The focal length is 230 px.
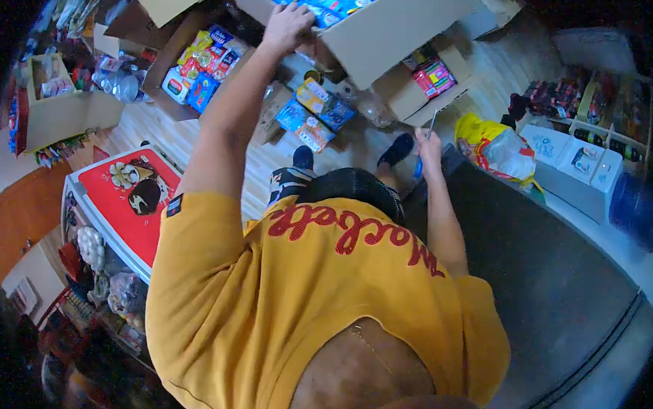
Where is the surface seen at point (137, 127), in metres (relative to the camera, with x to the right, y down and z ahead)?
(-1.355, -0.534, 1.130)

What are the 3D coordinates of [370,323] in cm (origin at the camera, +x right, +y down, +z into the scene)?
(3.7, 10.2, 17.3)

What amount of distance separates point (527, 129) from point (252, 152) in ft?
5.60

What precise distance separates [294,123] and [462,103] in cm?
96.9

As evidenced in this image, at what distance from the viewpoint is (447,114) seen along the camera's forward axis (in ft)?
3.54

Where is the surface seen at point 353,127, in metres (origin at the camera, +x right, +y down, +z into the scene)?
(0.144, -0.415, 1.171)

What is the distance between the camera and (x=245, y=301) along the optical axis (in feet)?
0.50

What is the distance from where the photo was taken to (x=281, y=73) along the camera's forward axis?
98.5 cm

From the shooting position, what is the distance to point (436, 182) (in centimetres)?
42.4

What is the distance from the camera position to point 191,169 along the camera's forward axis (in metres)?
0.21

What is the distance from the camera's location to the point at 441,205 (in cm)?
41.1

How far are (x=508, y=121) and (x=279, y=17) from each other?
150.1 cm

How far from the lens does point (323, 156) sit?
48.31 inches

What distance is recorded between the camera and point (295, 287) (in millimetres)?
180

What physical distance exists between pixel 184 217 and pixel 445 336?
257 millimetres

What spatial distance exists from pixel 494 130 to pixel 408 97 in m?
0.57

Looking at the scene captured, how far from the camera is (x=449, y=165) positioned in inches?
39.87
